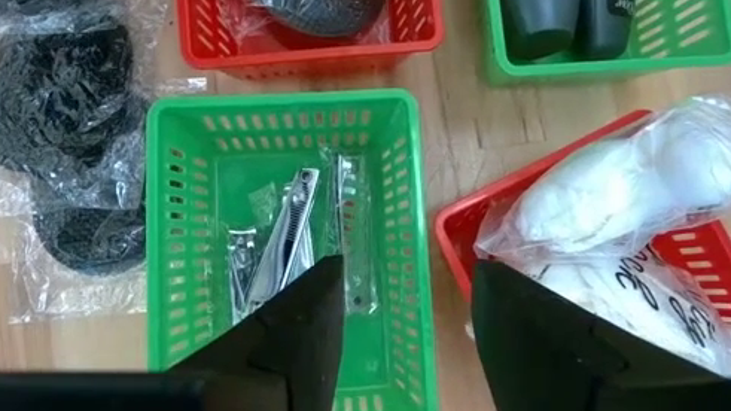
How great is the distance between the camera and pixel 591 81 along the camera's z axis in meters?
0.263

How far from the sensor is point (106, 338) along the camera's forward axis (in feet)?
0.797

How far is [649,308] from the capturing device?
0.558ft

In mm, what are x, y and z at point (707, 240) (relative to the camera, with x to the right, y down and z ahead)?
(151, 15, 213)

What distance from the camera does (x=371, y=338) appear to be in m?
0.248

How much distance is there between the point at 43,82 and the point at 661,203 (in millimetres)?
280

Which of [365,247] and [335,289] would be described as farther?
[365,247]

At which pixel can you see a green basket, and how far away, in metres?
(168, 219), 0.203 metres

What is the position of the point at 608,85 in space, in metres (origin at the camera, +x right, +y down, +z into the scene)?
(0.138, -0.068, 0.273)

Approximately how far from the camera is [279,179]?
252 millimetres

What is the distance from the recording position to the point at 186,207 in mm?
221

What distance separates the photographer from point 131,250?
0.781 feet

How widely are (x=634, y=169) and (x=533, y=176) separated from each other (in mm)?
47

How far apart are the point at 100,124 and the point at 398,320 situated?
6.96 inches

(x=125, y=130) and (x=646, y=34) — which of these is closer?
(x=125, y=130)

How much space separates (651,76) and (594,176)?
14.3 centimetres

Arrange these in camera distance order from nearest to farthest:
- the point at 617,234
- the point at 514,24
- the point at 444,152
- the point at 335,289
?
the point at 335,289 → the point at 617,234 → the point at 514,24 → the point at 444,152

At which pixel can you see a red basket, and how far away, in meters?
(197,11), 0.211 meters

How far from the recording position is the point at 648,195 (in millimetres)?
167
